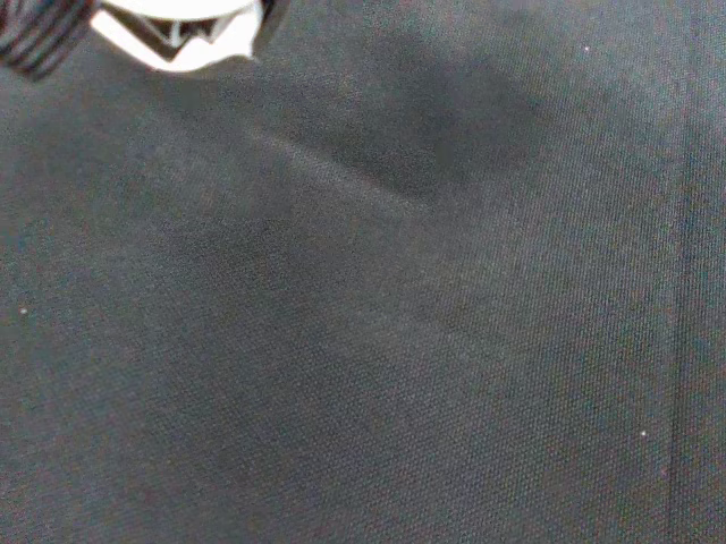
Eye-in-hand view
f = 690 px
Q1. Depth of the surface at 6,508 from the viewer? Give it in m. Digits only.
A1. 0.117

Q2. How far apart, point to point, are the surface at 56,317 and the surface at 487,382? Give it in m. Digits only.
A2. 0.083

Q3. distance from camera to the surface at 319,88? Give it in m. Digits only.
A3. 0.161

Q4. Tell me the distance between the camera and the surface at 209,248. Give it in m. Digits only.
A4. 0.141

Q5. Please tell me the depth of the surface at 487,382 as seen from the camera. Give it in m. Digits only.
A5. 0.136

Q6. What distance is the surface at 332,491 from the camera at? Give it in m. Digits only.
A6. 0.124

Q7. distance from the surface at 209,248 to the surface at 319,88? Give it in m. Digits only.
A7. 0.048

